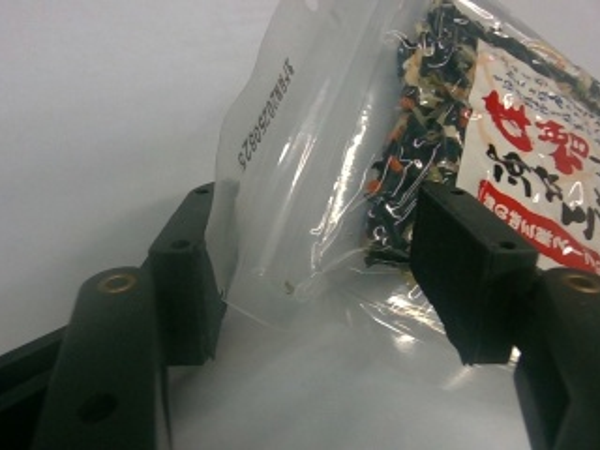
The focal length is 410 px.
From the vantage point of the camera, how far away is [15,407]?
0.06m

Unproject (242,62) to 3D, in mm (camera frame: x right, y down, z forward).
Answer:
(-19, -54, 136)

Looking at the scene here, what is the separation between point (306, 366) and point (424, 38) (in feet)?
0.43

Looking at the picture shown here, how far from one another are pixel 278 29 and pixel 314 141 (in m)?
0.06

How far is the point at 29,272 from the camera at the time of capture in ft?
0.29

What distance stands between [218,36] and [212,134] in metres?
0.04

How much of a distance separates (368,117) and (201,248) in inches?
3.24

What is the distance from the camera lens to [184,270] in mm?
70

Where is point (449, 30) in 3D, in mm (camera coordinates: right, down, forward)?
(61, -79, 165)

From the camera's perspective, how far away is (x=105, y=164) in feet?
0.34

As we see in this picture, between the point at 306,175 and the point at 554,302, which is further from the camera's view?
the point at 306,175

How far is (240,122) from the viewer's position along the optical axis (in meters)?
0.12

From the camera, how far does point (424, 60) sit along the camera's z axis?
0.494ft

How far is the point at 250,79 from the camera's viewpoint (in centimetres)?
13.2

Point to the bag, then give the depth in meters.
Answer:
[315, 188], 0.110 meters

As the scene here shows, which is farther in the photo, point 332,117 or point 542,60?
point 542,60

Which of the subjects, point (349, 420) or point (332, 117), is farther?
point (332, 117)

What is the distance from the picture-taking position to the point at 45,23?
0.372 ft
